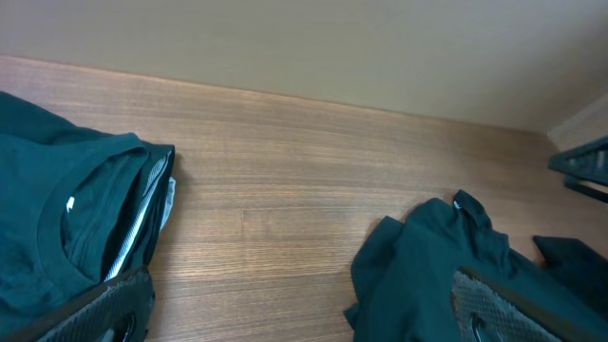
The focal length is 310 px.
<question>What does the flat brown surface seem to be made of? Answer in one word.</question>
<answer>wood</answer>
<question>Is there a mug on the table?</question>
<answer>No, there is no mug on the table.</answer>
<question>Can you measure the surface at 135,199 to the pale wall at 332,38? Reply in plain English.</question>
<answer>~42.1 centimetres</answer>
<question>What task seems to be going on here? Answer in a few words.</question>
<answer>handling or folding clothes</answer>
